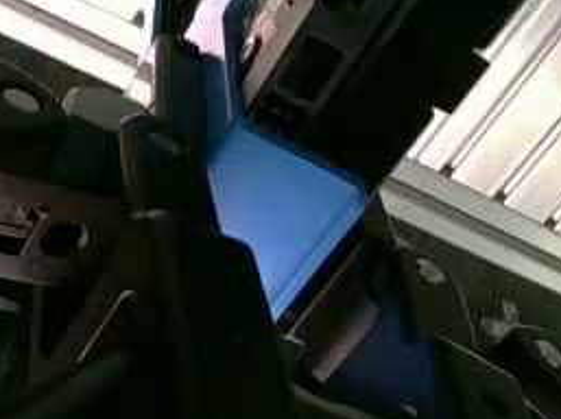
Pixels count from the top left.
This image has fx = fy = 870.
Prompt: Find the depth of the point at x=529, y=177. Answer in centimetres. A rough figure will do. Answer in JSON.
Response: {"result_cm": 52}

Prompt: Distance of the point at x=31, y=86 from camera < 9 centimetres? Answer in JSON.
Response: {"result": false}

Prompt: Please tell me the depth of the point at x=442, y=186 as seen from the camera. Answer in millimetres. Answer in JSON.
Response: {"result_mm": 521}

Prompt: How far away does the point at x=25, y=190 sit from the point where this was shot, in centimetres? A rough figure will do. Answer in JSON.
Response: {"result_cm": 10}

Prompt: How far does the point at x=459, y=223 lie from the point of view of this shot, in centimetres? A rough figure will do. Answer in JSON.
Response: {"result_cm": 54}

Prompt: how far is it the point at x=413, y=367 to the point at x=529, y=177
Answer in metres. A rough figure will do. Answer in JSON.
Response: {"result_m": 0.43}

